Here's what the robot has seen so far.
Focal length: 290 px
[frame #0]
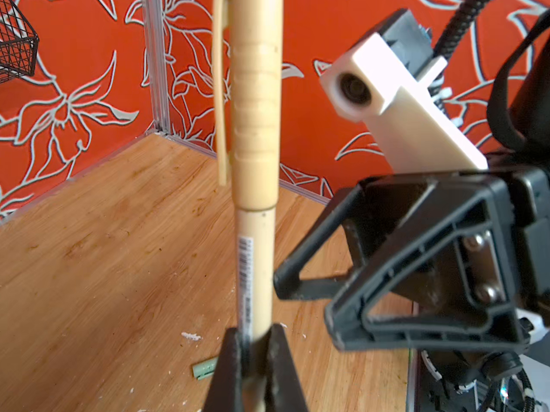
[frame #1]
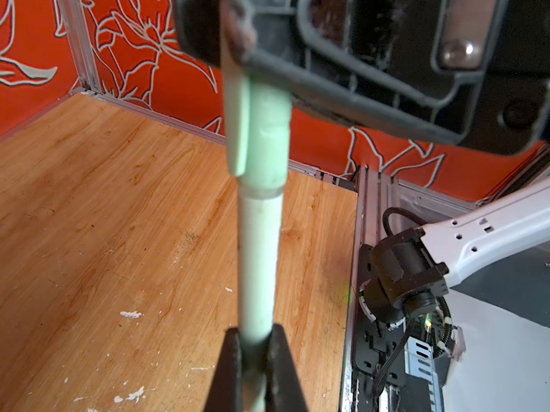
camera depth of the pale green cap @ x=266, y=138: 66 mm
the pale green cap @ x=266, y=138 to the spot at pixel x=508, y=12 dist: 74 mm
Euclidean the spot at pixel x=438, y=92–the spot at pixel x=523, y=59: 23 mm
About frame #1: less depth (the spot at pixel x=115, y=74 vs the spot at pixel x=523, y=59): the spot at pixel x=523, y=59
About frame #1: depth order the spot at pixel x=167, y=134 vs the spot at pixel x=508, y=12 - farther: the spot at pixel x=167, y=134
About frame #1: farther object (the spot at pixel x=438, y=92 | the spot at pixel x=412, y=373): the spot at pixel x=412, y=373
